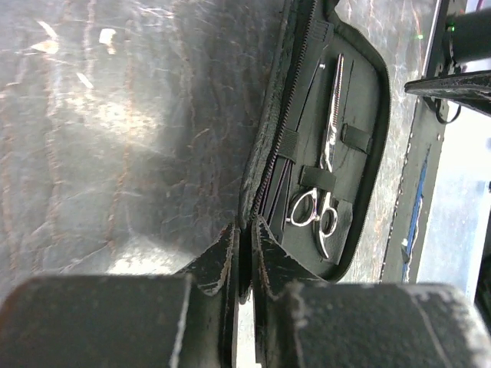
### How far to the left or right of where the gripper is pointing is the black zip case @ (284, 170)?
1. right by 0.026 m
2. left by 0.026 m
1. right by 0.026 m

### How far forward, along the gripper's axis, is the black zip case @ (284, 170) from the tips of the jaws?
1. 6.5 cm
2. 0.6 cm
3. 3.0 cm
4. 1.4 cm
1. 6.5 cm

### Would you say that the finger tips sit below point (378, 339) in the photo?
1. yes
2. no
2. no

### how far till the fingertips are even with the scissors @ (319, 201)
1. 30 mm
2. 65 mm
2. 65 mm

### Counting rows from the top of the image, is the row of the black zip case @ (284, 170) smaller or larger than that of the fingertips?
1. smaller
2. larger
1. smaller

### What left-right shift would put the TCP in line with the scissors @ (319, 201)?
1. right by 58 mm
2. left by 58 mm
1. right by 58 mm

